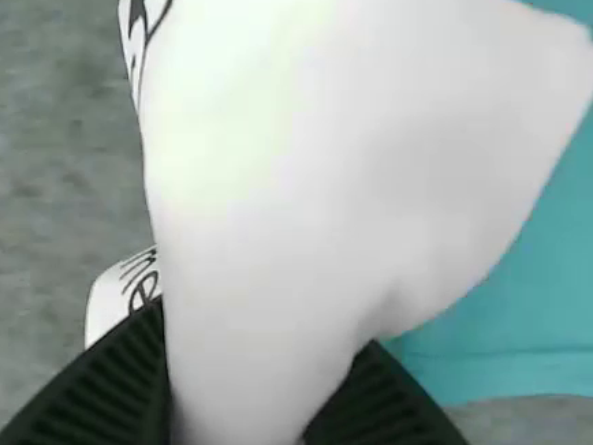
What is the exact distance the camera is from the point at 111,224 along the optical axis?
0.271m

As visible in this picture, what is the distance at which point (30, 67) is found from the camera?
260mm

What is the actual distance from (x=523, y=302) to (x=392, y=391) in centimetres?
18.1

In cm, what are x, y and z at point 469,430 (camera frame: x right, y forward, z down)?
(8.1, 29.5, 9.8)

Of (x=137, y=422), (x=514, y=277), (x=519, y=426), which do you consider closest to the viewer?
(x=137, y=422)

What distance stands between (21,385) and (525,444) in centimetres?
23.4

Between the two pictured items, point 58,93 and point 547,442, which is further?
point 547,442

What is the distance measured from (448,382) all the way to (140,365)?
0.641 ft

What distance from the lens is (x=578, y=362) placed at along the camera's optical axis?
267 millimetres

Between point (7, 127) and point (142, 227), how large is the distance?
7.2 cm

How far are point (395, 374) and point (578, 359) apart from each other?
0.646 feet

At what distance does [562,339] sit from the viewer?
264 millimetres

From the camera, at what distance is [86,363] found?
100 millimetres

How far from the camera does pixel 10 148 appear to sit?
264 millimetres

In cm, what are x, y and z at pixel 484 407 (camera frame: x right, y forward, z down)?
(8.8, 29.4, 8.6)

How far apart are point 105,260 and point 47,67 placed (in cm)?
8.7

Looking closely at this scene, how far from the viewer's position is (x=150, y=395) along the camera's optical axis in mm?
97

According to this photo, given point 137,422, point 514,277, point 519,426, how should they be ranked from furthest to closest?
1. point 519,426
2. point 514,277
3. point 137,422

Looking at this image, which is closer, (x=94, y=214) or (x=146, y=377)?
(x=146, y=377)

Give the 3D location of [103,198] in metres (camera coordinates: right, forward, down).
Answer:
(-0.085, 0.269, -0.011)

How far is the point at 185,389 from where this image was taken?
0.105 m

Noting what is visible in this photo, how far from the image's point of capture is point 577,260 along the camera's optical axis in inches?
10.21

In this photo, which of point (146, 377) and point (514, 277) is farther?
point (514, 277)
